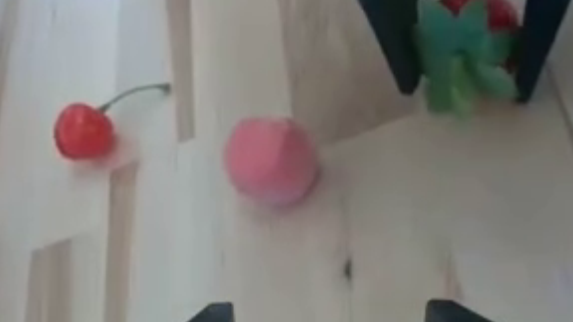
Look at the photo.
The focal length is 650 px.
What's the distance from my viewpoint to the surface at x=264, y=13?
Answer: 286 mm
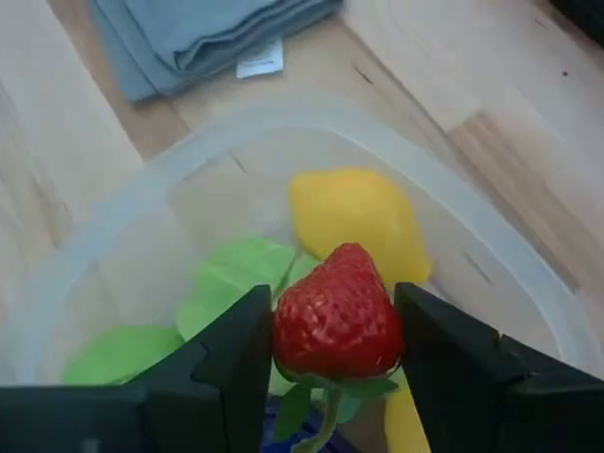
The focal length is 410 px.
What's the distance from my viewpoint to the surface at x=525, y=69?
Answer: 211 mm
